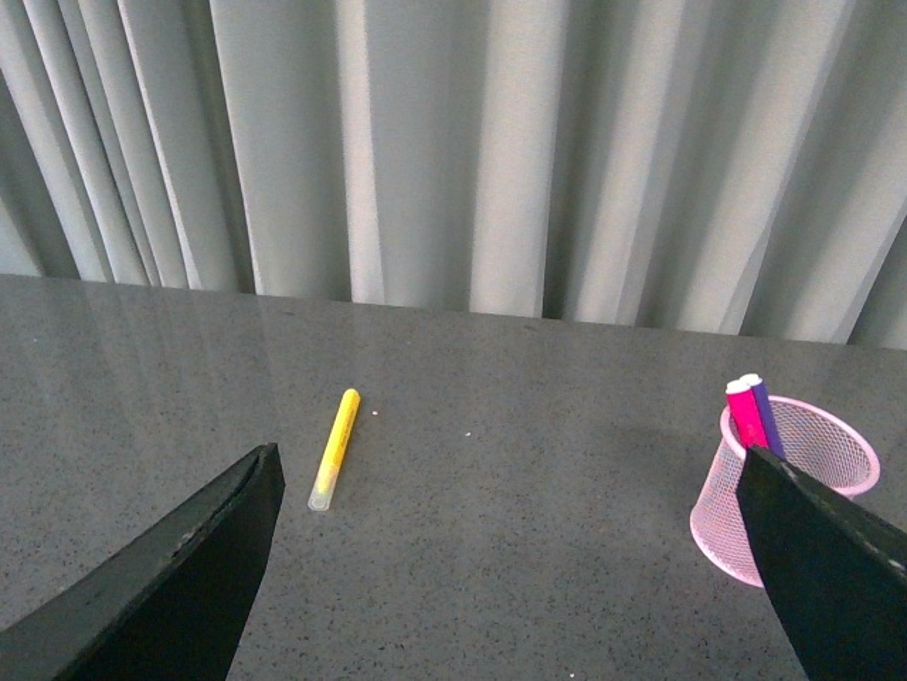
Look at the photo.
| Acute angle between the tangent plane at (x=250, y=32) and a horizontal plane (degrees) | 84 |
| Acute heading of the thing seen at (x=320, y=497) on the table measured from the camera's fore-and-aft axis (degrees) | 2 |
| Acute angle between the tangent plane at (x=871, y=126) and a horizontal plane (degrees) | 89 |
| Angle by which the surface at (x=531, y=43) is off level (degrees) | 85 |
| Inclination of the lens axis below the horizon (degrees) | 31 |
